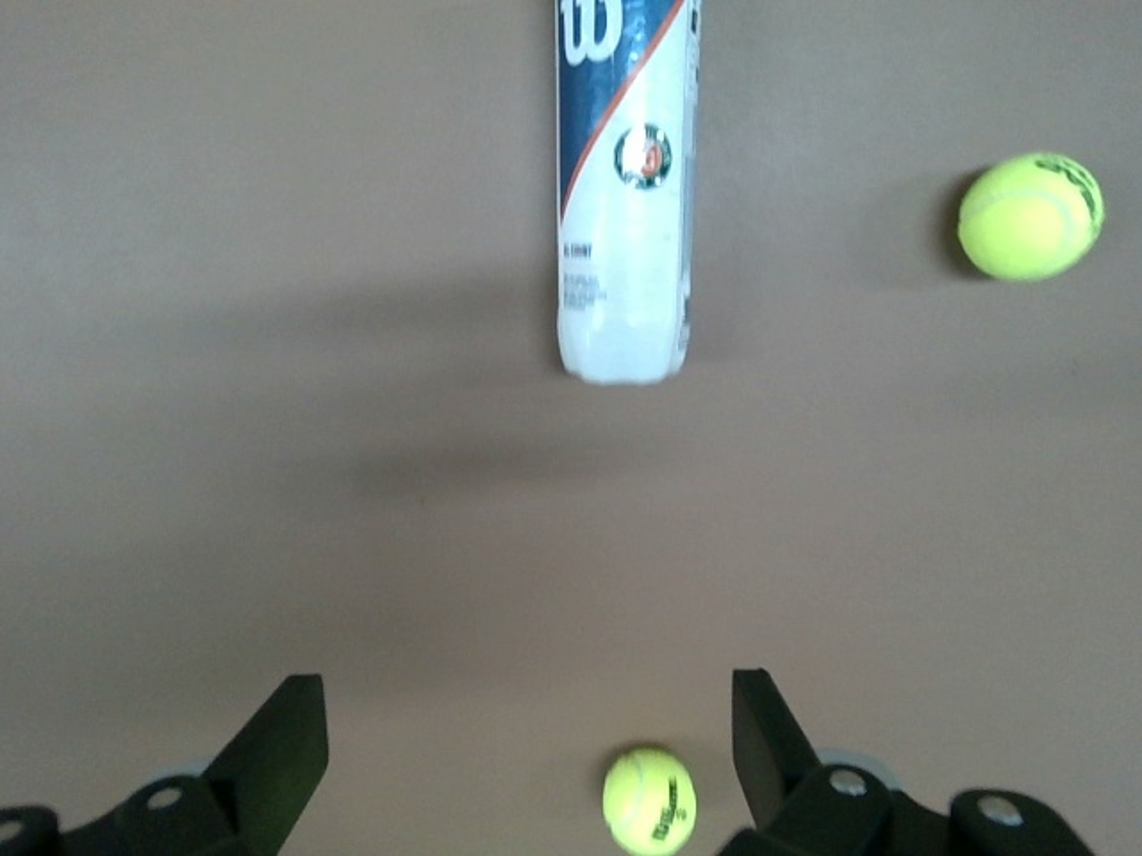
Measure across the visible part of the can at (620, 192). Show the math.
Physical span ≈ 6.9 cm
Edges: (559, 192), (693, 192)
Span in pixels = 693 - 559 = 134 px
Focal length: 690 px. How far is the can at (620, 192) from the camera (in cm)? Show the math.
Distance = focal length * physical span / span in pixels = 690 * 6.9 / 134 = 35.5 cm
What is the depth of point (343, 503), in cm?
47.1
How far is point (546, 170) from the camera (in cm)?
40.7
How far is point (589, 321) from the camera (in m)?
0.365
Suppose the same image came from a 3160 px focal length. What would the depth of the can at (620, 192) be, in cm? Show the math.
Distance = focal length * physical span / span in pixels = 3160 * 6.9 / 134 = 162.7 cm
